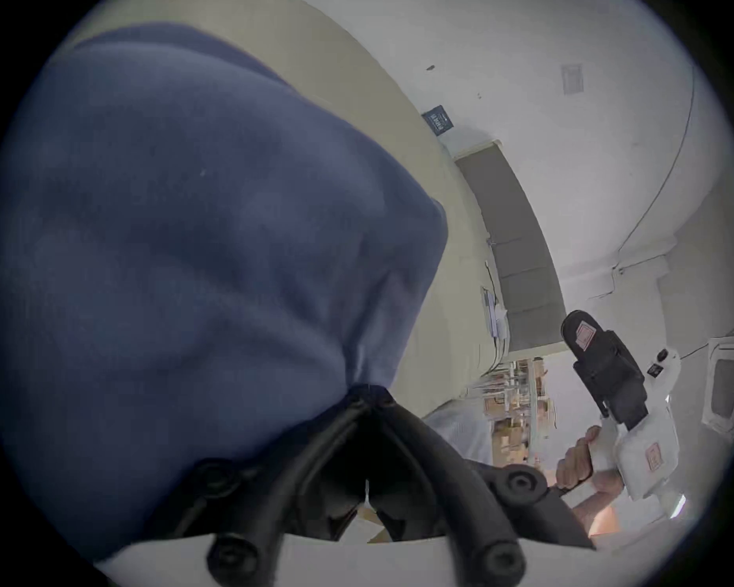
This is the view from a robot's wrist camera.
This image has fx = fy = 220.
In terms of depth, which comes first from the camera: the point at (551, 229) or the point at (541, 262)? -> Pretty sure it's the point at (541, 262).
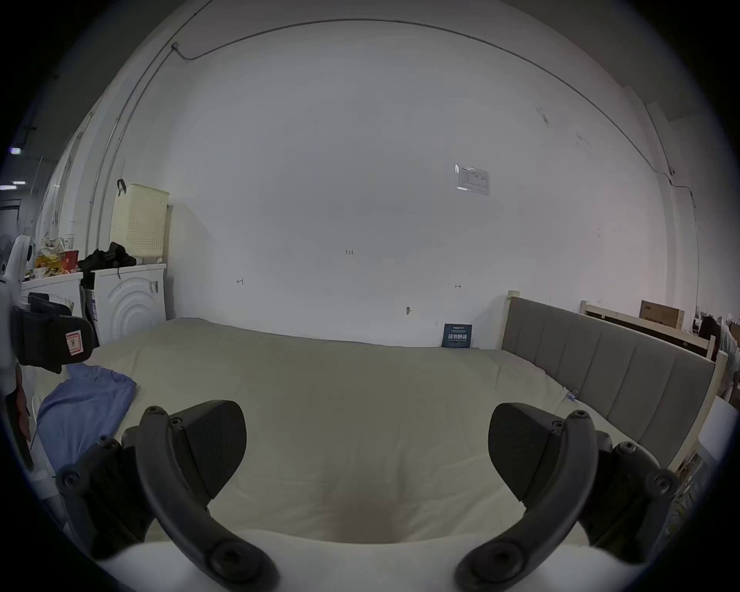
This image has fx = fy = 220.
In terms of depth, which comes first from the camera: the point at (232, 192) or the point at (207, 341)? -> Pretty sure it's the point at (207, 341).
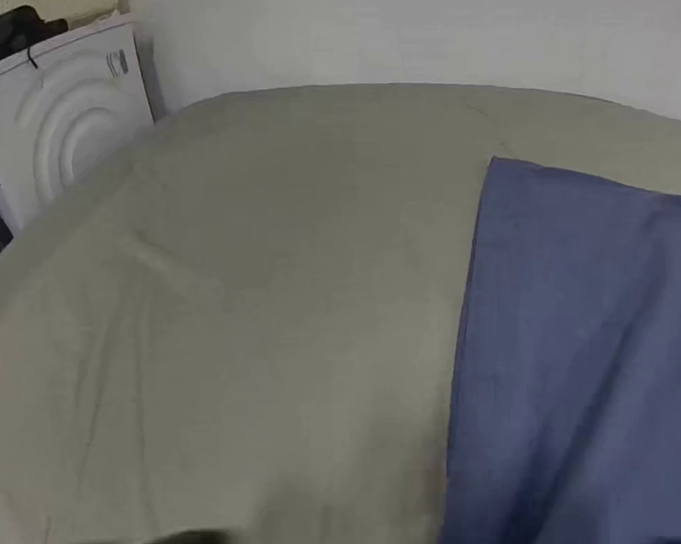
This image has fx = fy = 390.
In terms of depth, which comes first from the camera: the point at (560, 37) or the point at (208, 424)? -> Pretty sure it's the point at (208, 424).
